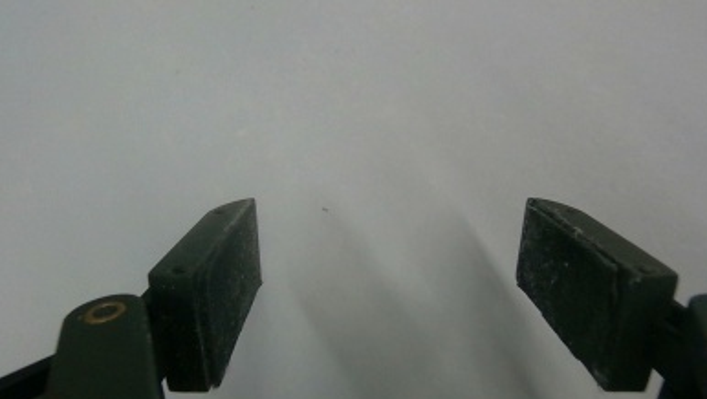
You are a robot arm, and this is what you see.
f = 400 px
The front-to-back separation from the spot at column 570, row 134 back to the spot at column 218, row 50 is 2.2cm.
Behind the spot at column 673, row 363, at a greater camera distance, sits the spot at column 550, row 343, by 4.6cm.
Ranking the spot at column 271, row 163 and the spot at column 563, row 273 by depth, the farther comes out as the spot at column 271, row 163.
